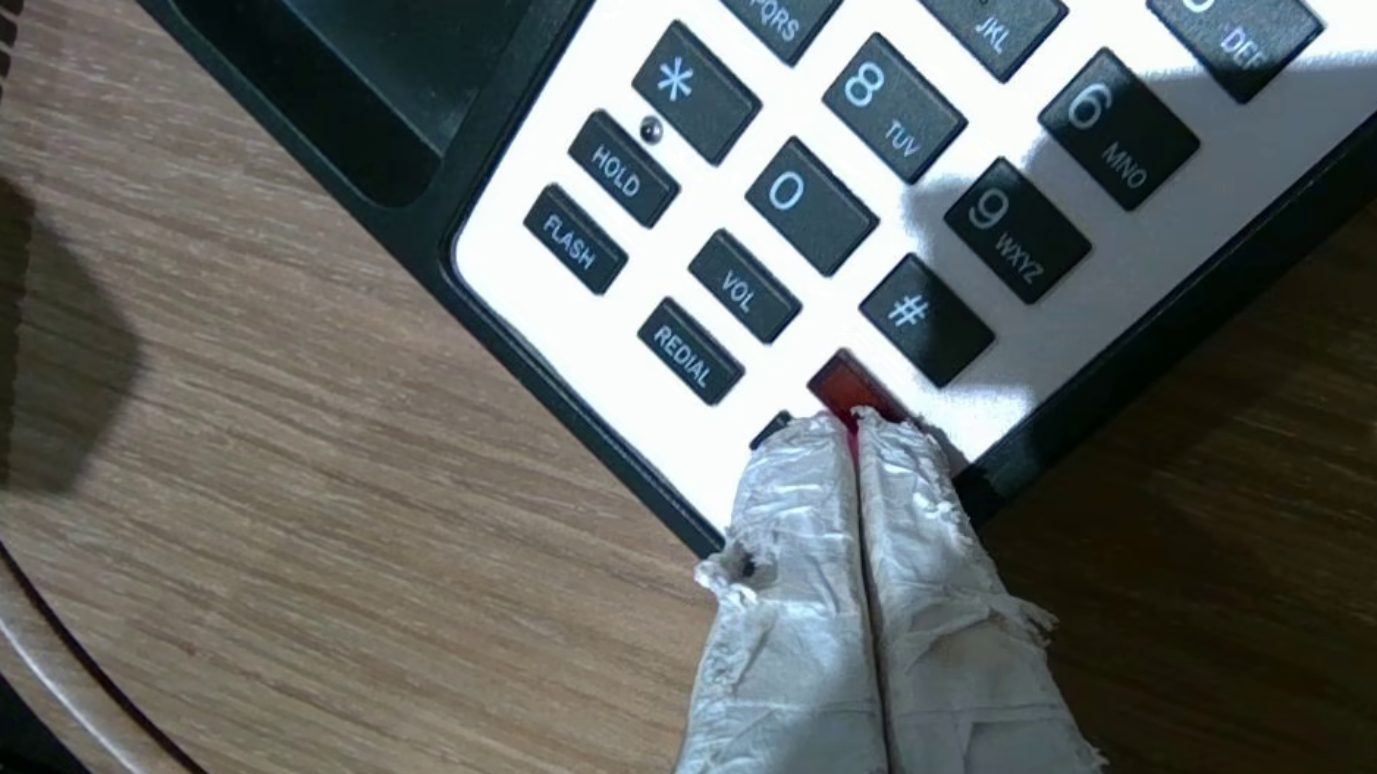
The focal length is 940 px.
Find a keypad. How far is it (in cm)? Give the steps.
Location: (897, 113)
Opposite edges: (848, 64), (938, 155)
Apparent size = √((938 − 848)² + (155 − 64)²) = 128 px
True size ≈ 1.4 cm
Depth = focal length × true size ÷ apparent size = 940 × 1.4 ÷ 128 = 10.3 cm
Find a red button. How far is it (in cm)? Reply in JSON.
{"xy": [844, 385], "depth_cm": 11.9}
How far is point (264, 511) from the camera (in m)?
0.192
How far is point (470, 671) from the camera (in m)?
0.190
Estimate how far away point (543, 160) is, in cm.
12.3
